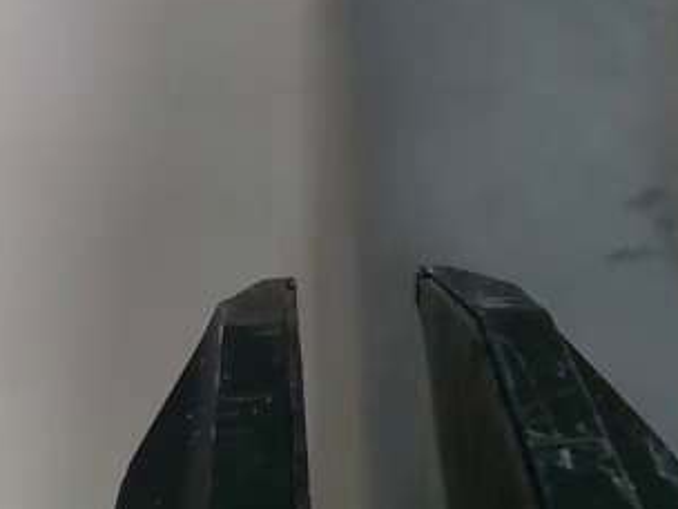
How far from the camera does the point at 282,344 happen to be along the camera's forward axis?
81 millimetres

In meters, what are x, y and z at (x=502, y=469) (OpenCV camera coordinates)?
(0.013, 0.017, 0.072)

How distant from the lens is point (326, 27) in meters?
0.166

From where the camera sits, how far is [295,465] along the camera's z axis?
0.223ft

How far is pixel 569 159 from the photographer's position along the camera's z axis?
13.6cm

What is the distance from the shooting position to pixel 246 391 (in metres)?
0.075

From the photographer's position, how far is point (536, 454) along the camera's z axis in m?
0.069

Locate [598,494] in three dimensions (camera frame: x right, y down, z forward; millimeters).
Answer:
(19, 17, 67)

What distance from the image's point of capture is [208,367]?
0.258ft

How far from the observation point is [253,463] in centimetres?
6.8

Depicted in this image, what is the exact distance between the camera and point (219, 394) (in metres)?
0.075
